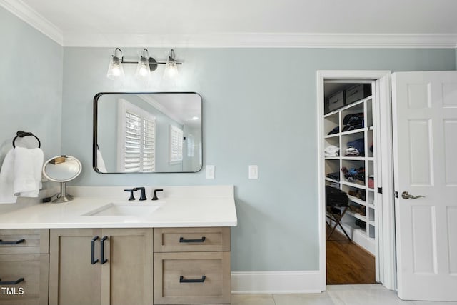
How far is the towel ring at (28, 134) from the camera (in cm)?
160.3
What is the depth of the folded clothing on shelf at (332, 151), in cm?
359.6
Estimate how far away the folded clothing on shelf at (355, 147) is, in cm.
299.4
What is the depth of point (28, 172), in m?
1.531
